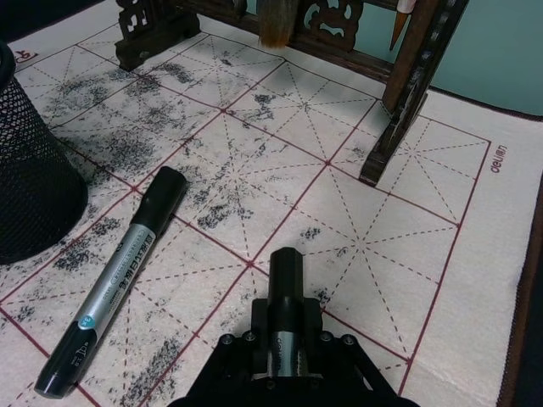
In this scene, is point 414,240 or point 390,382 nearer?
point 390,382

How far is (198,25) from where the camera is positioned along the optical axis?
35.7cm

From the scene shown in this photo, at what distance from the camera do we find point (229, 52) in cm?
33.7

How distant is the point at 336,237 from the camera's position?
21.1 cm

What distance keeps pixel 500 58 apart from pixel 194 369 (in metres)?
0.33

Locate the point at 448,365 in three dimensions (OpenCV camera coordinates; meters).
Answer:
(0.090, 0.082, 0.167)

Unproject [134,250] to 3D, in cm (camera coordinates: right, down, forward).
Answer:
(-7.6, 2.6, 18.7)

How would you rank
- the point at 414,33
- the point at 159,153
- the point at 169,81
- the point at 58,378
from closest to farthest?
1. the point at 58,378
2. the point at 414,33
3. the point at 159,153
4. the point at 169,81

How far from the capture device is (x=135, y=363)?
0.17 metres

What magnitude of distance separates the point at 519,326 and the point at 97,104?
13.28 inches

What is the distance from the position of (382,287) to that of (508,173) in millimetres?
145

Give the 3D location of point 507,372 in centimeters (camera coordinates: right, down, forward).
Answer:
(11.8, 8.4, 16.4)

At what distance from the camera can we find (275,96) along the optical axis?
296mm

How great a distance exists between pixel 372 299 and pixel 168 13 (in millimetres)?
311

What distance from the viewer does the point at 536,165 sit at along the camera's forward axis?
0.824ft

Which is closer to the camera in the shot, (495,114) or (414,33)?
(414,33)

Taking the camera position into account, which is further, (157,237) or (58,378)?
(157,237)

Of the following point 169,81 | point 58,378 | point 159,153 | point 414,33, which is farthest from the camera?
point 169,81

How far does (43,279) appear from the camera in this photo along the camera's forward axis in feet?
0.62

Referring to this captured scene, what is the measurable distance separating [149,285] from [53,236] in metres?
0.07

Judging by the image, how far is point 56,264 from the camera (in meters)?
0.20

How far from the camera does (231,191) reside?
23.1 centimetres

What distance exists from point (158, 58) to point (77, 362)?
28.1 centimetres
